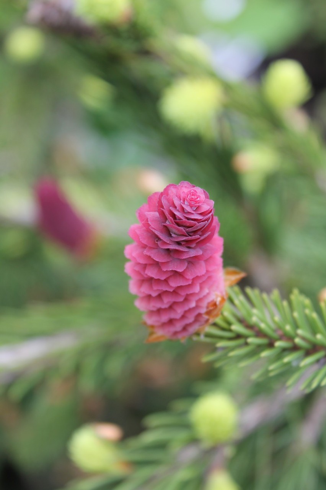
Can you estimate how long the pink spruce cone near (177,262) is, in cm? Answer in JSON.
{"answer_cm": 3.4}
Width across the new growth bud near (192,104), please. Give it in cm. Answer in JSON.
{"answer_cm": 1.9}
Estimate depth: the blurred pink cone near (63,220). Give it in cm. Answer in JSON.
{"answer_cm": 24.8}
